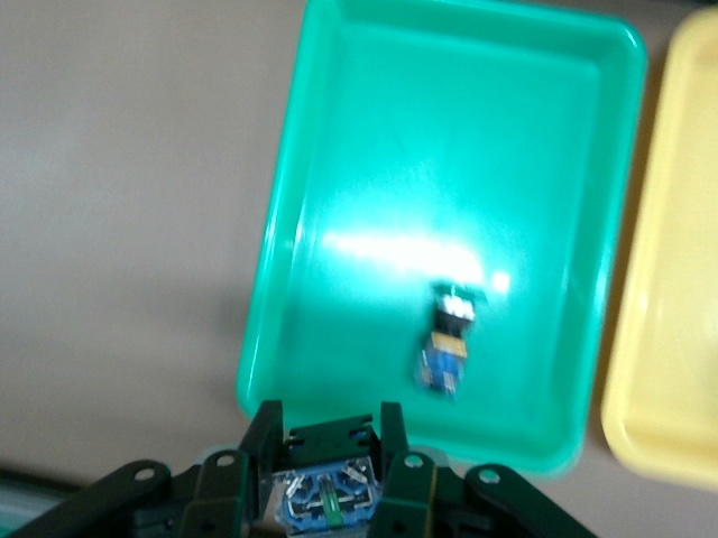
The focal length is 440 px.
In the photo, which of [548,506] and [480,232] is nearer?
[548,506]

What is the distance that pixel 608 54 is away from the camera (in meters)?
0.323

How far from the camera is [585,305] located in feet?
1.033

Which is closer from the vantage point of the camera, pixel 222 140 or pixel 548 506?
pixel 548 506

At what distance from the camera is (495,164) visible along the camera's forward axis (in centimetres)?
33.5

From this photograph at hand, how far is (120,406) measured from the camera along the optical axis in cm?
33.6

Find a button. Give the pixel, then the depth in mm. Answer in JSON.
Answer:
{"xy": [328, 497], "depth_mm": 134}

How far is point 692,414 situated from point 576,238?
0.161m

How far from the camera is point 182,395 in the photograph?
1.098 feet

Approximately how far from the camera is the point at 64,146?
1.122 feet

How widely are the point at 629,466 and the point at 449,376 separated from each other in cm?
16.5

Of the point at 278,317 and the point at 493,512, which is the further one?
the point at 278,317

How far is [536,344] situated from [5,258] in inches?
16.60

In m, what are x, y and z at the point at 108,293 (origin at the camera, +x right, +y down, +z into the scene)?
(-0.199, 0.018, 0.338)

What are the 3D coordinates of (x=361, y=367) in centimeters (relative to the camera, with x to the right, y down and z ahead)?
(0.0, 7.4, 33.3)

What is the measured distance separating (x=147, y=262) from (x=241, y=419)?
0.143 meters

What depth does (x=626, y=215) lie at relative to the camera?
323mm

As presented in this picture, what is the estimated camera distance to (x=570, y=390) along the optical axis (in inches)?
12.35
